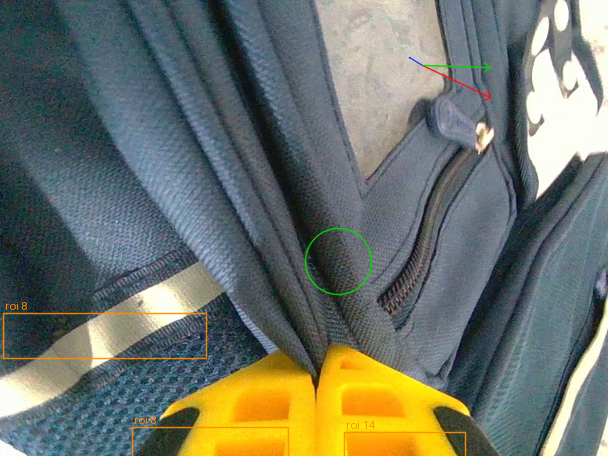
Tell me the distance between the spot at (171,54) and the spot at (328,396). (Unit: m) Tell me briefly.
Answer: Approximately 0.067 m.
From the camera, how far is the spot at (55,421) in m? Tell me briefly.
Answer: Roughly 0.089 m from the viewpoint.
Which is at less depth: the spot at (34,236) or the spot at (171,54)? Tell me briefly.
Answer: The spot at (171,54) is nearer.
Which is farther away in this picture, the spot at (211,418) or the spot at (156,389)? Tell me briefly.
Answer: The spot at (156,389) is further.
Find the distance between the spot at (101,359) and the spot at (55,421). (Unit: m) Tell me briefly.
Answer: Just about 0.016 m.
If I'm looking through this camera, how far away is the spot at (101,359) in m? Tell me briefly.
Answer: The camera is 0.095 m from the spot at (101,359).
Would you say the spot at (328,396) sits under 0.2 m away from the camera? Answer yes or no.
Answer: Yes.
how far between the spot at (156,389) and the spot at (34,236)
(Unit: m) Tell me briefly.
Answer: Somewhere around 0.050 m.
